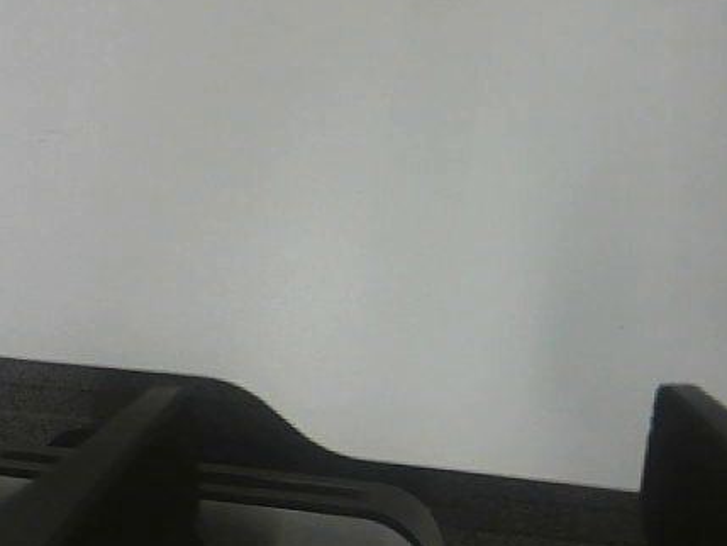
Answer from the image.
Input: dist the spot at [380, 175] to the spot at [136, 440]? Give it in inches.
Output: Roughly 9 in.
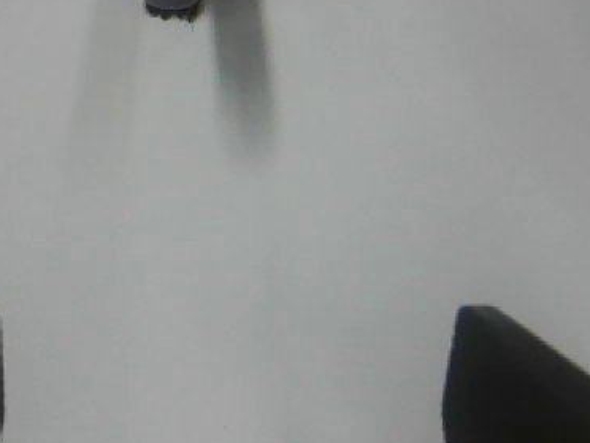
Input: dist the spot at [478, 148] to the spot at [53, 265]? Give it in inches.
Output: Roughly 9 in.
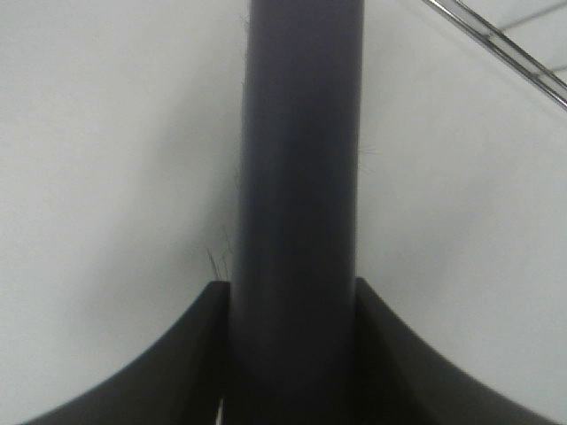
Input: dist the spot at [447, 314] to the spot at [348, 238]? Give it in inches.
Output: Roughly 7 in.
